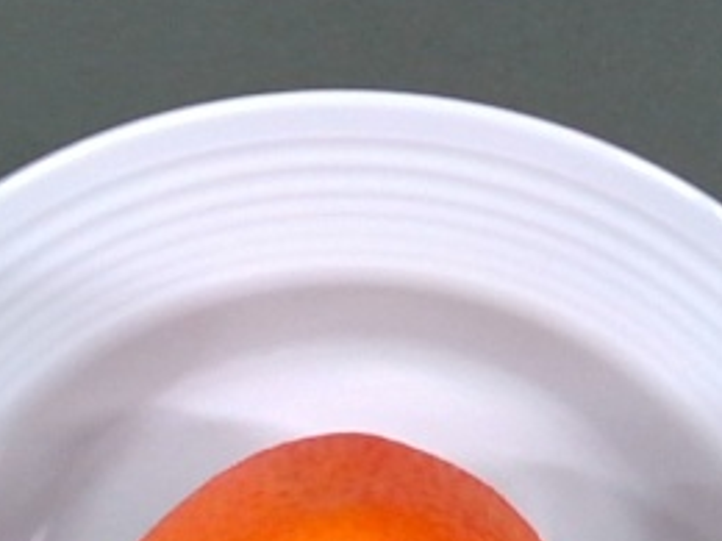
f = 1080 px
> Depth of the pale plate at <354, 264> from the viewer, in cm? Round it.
19cm
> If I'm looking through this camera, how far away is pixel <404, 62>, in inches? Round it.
8in
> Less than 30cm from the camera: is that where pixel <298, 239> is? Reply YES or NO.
YES
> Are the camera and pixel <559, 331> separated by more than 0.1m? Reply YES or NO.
YES
